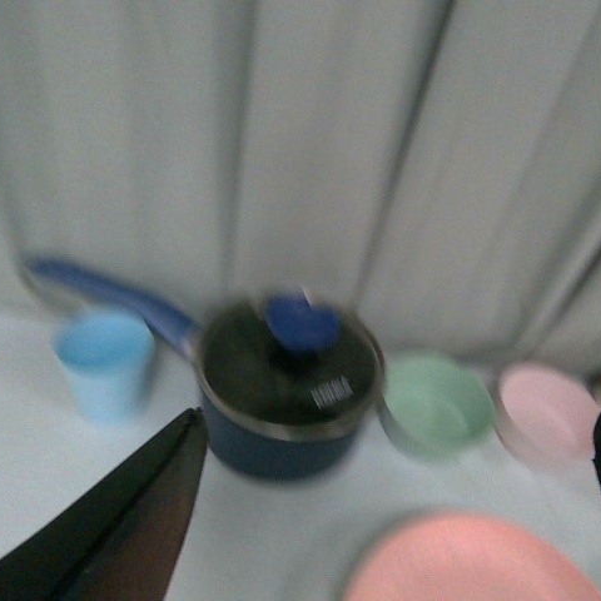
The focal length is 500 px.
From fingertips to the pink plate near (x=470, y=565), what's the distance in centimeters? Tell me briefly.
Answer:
Estimated at 37.0 cm.
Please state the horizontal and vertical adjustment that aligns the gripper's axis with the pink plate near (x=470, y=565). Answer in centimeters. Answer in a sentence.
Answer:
Go 9.4 cm right and 31.6 cm down.
